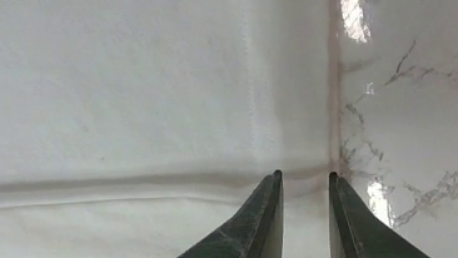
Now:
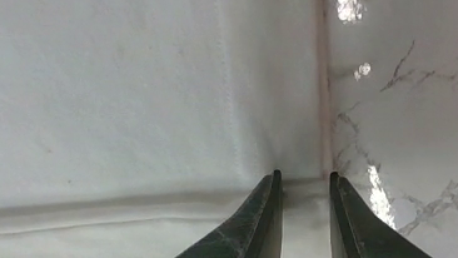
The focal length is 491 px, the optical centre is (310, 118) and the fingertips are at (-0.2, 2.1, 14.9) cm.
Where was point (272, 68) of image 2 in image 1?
[288, 61]
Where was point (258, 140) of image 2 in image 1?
[273, 127]
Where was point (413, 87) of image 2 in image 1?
[414, 82]
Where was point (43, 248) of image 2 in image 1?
[75, 220]
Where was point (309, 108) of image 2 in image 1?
[320, 99]
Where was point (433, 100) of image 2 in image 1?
[431, 95]
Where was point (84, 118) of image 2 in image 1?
[120, 100]
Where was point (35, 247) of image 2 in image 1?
[68, 218]
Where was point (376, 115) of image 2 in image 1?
[379, 107]
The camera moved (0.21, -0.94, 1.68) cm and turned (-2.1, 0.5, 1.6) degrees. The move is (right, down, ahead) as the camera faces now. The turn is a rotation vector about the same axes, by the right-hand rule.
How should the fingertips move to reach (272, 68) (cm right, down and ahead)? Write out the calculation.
Match in image 1: (288, 61)
Lens distortion: small
Without the rotation = (288, 61) rotated by (2.1, -0.5, -1.6) degrees = (282, 43)
Shift in y = 43 - 68 = -25 px
Pixels from centre = 43 - 118 = -75 px
Depth = (focal length × move down - pixels from centre × move ahead) / shift = (491 × (-0.94) - (-75) × 1.68) / (-25) = (-461.54 - (-126)) / (-25) = -335.54 / (-25) = 13.4 cm
Right of the camera = (x - centre x) × depth / focal length = (272 - 310) × 13.4 / 491 = -1.0 cm
Down from the camera = (y - centre y) × depth / focal length = (68 - 118) × 13.4 / 491 = -1.4 cm
From the fingertips = (right, down, depth) - fingertips = (-1.0, -1.4, 13.4) - (-0.2, 2.1, 14.9) = (-0.8, -3.5, -1.5) cm
Would the fingertips close on that exact spot? no
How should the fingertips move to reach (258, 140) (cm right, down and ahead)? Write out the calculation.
Match in image 1: (273, 127)
Lens distortion: small
Without the rotation = (273, 127) rotated by (2.1, -0.5, -1.6) degrees = (269, 110)
Shift in y = 110 - 140 = -30 px
Pixels from centre = 110 - 118 = -8 px
Depth = (focal length × move down - pixels from centre × move ahead) / shift = (491 × (-0.94) - (-8) × 1.68) / (-30) = (-461.54 - (-13.44)) / (-30) = -448.1 / (-30) = 14.9 cm
Right of the camera = (x - centre x) × depth / focal length = (258 - 310) × 14.9 / 491 = -1.6 cm
Down from the camera = (y - centre y) × depth / focal length = (140 - 118) × 14.9 / 491 = 0.7 cm
From the fingertips = (right, down, depth) - fingertips = (-1.6, 0.7, 14.9) - (-0.2, 2.1, 14.9) = (-1.4, -1.4, 0.0) cm
Would the fingertips close on that exact spot? maybe
